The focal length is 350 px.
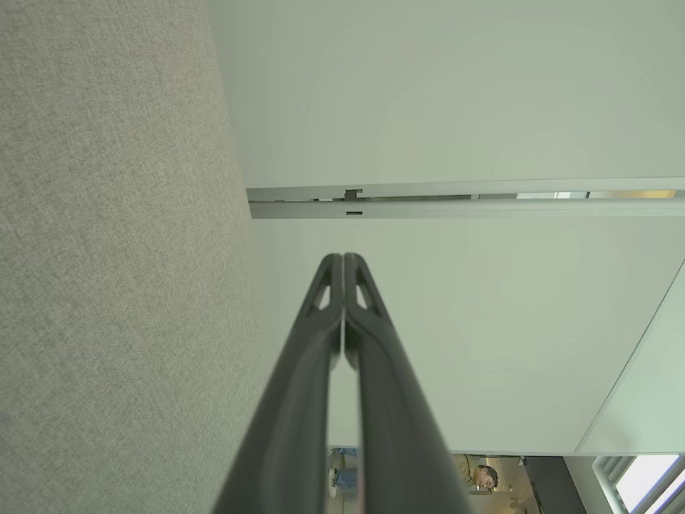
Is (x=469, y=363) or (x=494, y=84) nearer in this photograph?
(x=494, y=84)

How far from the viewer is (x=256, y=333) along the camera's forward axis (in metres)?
0.441

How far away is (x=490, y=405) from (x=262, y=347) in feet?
2.928

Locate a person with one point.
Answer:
(482, 475)

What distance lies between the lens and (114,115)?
0.196 meters

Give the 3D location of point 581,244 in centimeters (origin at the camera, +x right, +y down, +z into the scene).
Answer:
(52.4, -2.8, 76.0)

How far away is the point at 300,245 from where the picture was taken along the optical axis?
2.648 ft

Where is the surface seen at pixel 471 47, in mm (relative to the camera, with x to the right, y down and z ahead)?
(217, -352, 567)

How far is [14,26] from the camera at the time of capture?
5.32 inches

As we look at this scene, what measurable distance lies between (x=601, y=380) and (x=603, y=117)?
76.2 cm

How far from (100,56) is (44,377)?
0.568 feet

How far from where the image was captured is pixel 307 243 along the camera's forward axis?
2.631ft

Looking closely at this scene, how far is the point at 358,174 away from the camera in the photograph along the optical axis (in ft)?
2.305

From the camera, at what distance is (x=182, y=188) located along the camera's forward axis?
10.58 inches

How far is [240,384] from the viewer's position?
0.382m

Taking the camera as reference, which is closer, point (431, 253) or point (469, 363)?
point (431, 253)

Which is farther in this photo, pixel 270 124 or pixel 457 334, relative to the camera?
pixel 457 334

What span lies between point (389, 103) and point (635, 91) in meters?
0.429
